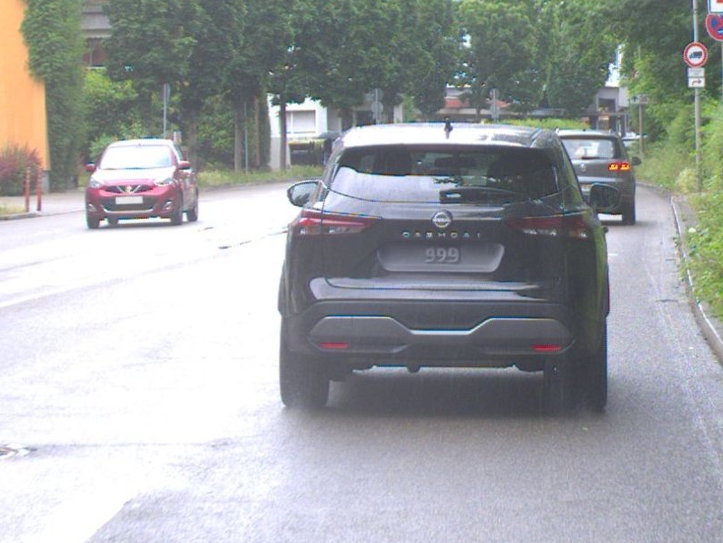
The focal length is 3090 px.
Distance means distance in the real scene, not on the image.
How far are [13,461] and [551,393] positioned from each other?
3.04 m

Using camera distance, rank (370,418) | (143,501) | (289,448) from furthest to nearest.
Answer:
(370,418), (289,448), (143,501)

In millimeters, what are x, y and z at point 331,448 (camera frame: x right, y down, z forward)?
(-148, 866, 15284)

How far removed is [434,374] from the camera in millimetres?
16213

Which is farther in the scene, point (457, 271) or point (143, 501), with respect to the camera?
point (457, 271)

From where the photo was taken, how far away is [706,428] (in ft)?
54.1

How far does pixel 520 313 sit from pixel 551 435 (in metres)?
0.65

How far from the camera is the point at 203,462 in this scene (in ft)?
48.0

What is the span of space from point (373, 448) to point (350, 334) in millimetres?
920

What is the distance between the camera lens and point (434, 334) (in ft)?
52.6

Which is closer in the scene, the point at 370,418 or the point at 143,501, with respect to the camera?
the point at 143,501

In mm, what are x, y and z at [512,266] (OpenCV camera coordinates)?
(777, -25, 15958)

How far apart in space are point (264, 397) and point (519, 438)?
2.51 metres

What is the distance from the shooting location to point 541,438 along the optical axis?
627 inches

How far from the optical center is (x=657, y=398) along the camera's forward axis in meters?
18.3

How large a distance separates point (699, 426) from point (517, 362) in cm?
109

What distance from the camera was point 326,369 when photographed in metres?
16.2

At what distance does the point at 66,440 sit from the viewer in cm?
1545

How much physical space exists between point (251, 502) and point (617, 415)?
353 centimetres

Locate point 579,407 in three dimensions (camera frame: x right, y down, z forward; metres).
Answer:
(1.13, 0.70, 16.02)

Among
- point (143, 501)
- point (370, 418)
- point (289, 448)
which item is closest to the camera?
point (143, 501)

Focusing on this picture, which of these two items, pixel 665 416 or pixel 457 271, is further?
pixel 665 416

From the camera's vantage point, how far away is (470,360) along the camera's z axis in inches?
632
